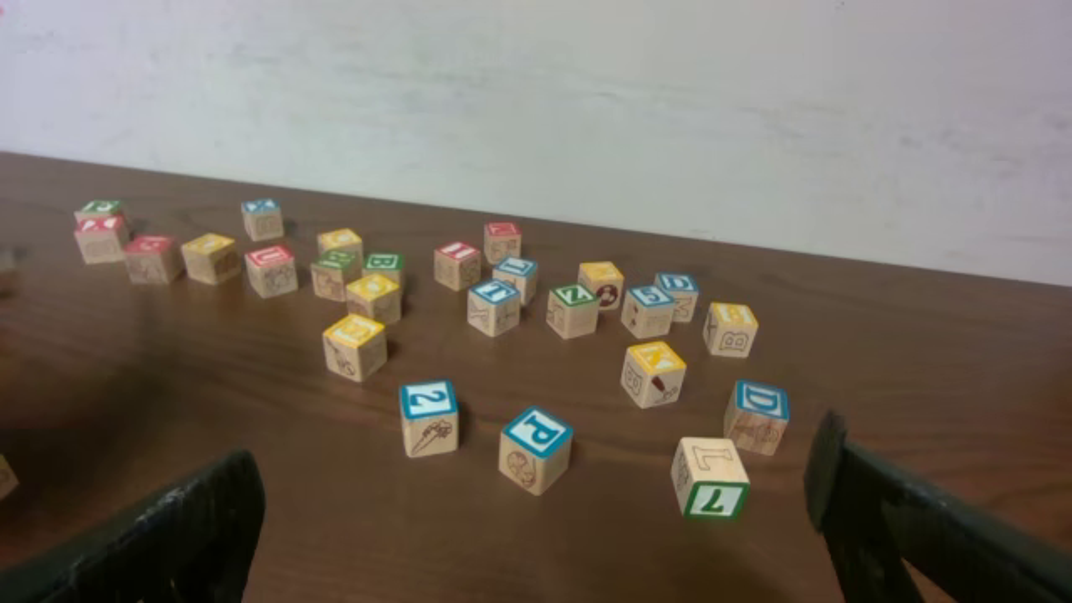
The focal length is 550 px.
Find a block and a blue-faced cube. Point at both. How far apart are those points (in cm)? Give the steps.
Block: pixel (538, 436), depth ≈ 29.3 cm
Blue-faced cube: pixel (757, 409), depth ≈ 32.6 cm
Difference across the image ≈ 13.3 cm
Depth difference = 32.6 − 29.3 = 3.3 cm
Total distance = √(difference across the image² + depth difference²) = √(13.3² + 3.3²) = 13.7 cm
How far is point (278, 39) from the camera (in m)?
0.568
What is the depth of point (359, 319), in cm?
37.2
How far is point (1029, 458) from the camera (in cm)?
35.2
